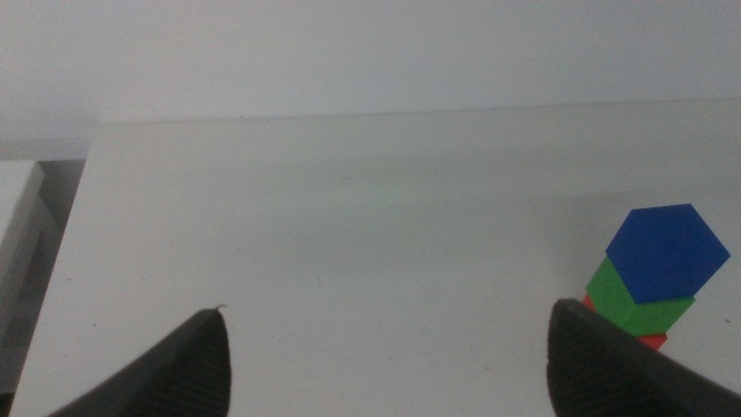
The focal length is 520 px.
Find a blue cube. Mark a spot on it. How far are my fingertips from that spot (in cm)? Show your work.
Where the fingertips would meet: at (387, 345), depth ~ 11.9 cm
Blue cube: at (669, 250), depth ~ 35.9 cm
Forward = object depth - fingertip depth = 35.9 - 11.9 = 24.0 cm
Right of the fingertips ~ 20.0 cm
Down from the fingertips ~ -0.2 cm
Distance = sqrt(forward**2 + right**2 + down**2) = sqrt(24.0**2 + 20.0**2 + (-0.2)**2) = 31.2 cm
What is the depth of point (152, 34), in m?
0.562
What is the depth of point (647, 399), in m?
0.080
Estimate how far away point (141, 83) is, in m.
0.605
